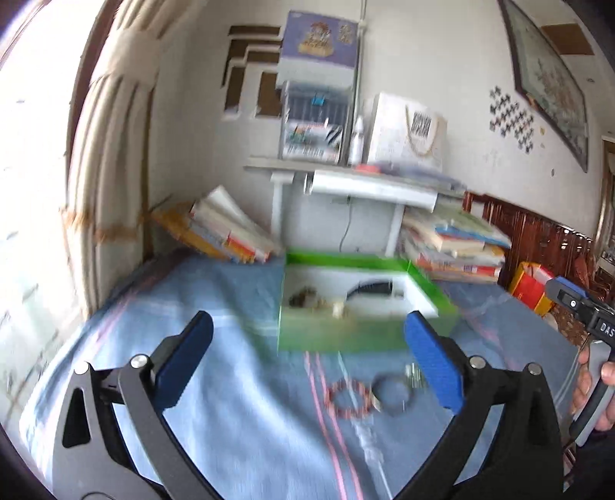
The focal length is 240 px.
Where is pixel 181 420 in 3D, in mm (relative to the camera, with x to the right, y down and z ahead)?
(-135, 188, 173)

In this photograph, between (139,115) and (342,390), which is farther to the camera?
(139,115)

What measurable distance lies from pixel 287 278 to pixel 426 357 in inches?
15.08

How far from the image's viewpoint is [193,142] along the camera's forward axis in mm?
558

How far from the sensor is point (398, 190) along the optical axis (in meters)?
0.389

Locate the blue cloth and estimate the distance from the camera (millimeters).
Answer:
(231, 385), 236 millimeters

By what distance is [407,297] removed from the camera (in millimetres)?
464

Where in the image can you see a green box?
(338, 337)

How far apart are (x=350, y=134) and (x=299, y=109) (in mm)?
132

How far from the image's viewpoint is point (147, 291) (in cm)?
37.0

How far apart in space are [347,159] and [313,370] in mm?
440

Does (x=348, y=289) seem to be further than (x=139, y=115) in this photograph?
Yes

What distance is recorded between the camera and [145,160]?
1.258 ft

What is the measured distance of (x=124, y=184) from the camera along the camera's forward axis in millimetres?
301

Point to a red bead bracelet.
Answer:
(350, 398)

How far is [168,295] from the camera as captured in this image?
373mm

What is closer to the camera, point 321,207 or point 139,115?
point 139,115

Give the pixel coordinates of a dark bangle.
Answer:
(394,394)

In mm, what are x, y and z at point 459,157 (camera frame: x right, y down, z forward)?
(543, -311, 678)

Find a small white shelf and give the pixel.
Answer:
(346, 181)

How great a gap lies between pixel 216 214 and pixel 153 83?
31.0 cm

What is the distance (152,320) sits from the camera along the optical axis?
30.7cm
